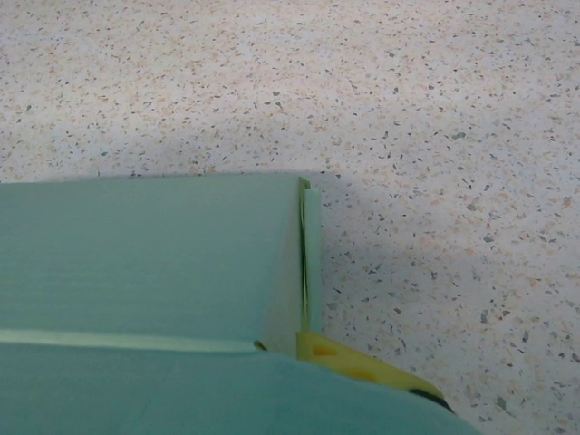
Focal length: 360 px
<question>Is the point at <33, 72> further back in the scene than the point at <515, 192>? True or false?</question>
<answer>true</answer>
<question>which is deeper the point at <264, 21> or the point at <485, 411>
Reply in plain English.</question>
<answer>The point at <264, 21> is farther.</answer>
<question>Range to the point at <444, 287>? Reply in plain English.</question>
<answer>Depth: 153 mm.</answer>
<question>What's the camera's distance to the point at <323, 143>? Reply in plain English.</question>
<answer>Estimated at 197 mm.</answer>
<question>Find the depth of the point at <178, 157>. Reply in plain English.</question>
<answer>About 204 mm from the camera.</answer>
